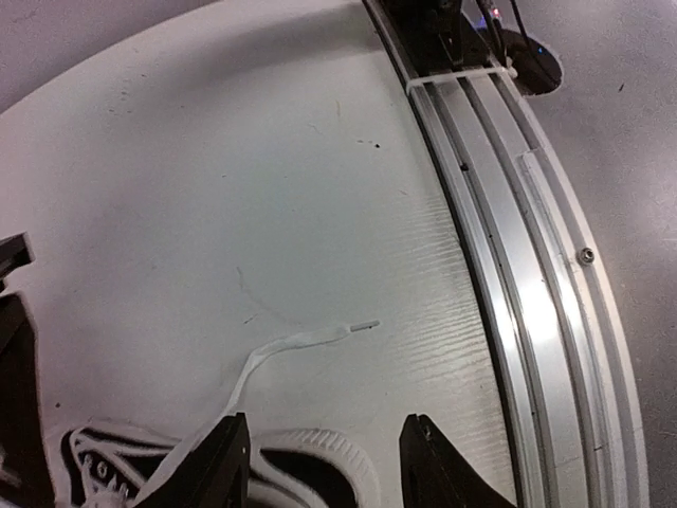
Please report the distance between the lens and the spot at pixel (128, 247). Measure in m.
0.264 m.
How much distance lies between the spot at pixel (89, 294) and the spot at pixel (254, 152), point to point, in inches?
7.2 in.
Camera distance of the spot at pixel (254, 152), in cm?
27.5 cm.
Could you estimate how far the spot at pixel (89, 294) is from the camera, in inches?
10.0 in.
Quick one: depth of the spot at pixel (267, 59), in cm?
31.6 cm.
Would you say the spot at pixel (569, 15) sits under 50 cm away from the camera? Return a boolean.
True
